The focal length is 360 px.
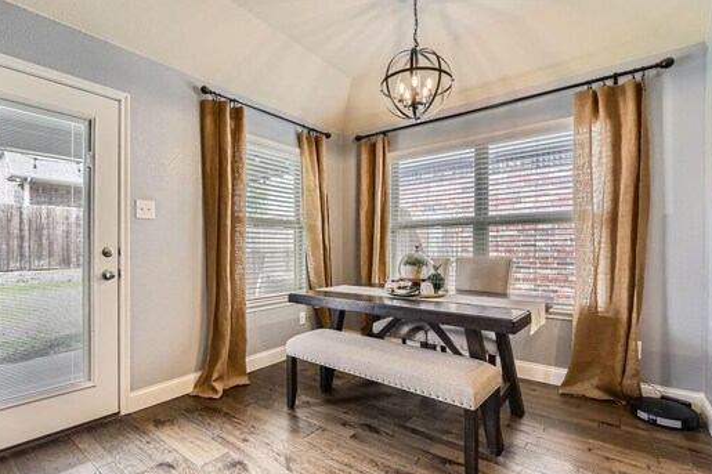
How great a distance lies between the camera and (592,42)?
2814 millimetres

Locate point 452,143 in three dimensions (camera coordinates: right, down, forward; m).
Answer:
(0.90, -0.89, 3.53)

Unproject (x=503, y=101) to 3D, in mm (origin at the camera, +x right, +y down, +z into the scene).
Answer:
(1251, -1159, 3249)

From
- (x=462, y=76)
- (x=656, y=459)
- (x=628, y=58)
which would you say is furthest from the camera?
(x=462, y=76)

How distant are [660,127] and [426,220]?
1826 millimetres

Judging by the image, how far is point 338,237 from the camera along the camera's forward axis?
4171mm

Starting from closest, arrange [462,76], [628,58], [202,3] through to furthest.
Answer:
[202,3], [628,58], [462,76]

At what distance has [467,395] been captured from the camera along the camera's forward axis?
1676 mm

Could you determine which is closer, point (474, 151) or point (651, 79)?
point (651, 79)

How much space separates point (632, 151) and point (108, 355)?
12.4 feet

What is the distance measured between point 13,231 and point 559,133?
3849mm

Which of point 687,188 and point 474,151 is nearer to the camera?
point 687,188

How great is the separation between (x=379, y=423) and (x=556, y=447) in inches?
38.5

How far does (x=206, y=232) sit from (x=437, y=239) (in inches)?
87.0

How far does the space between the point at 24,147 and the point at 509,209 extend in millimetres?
3520

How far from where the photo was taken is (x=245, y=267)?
2.94 metres

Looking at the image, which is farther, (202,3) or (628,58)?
(628,58)

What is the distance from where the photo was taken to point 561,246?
3.08 metres

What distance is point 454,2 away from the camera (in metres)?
2.64

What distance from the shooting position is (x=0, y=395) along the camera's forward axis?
1.70 metres

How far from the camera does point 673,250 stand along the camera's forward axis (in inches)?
104

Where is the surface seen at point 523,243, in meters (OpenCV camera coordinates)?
(1.42, 0.07, 3.23)

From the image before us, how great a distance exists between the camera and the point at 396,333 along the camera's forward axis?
277 centimetres
